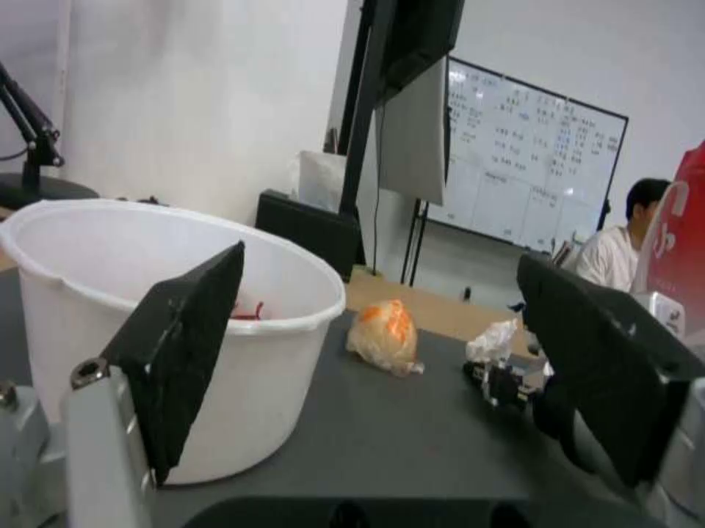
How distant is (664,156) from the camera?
300.5 cm

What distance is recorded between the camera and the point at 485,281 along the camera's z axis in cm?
333.0

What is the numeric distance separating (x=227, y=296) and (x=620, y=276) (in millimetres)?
2472

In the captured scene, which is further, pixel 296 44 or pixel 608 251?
pixel 608 251

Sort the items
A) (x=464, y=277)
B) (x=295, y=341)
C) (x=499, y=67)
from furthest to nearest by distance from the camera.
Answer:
1. (x=464, y=277)
2. (x=499, y=67)
3. (x=295, y=341)

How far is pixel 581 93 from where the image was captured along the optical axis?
290.1 centimetres

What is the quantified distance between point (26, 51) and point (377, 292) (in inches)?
30.72

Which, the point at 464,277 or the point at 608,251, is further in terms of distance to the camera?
the point at 464,277

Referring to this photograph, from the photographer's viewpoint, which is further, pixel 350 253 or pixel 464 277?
pixel 464 277

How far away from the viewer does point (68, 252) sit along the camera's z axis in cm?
24.8

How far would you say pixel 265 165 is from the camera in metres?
0.779

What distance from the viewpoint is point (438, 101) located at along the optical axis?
1678mm

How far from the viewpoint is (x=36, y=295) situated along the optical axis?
0.619 ft

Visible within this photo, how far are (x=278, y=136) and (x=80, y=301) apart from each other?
2.097ft

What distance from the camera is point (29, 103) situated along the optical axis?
1.838 feet

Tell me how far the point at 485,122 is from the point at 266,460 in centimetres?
306.0

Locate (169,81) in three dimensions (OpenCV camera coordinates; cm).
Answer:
(-38.2, -29.0, 74.3)

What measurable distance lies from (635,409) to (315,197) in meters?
0.654

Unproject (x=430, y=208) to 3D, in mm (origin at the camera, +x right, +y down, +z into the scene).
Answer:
(664, -364, 3009)

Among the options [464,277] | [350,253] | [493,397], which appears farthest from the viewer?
[464,277]

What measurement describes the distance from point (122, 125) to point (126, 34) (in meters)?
0.139

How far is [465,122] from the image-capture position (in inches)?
114.56

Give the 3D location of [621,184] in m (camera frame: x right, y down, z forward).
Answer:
(2.316, -0.528, 3.036)
